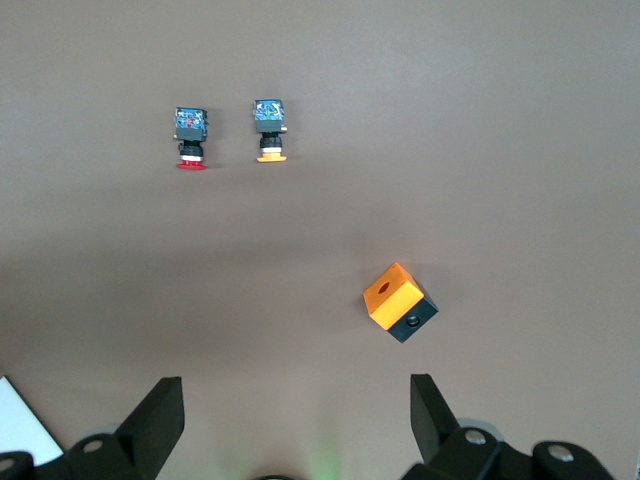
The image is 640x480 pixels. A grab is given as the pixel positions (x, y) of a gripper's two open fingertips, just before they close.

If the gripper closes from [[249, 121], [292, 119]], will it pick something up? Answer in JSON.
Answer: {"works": true}

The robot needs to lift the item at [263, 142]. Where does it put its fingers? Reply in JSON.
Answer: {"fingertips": [[251, 130], [294, 130]]}

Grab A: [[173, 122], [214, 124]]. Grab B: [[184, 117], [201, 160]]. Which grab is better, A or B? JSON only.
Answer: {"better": "A", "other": "too_narrow"}

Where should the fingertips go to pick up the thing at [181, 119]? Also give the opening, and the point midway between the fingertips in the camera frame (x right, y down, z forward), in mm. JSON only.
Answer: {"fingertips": [[171, 136], [215, 142]], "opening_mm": 58, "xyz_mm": [-172, -136, 515]}

